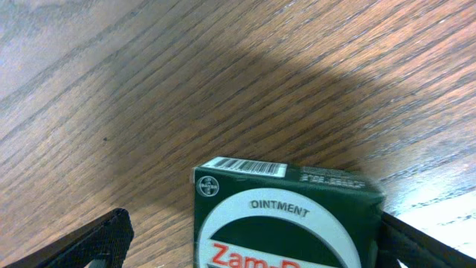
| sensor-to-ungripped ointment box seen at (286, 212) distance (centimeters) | 7.7 |
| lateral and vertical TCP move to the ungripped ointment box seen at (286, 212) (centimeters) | 1.6 right; 1.6 up |
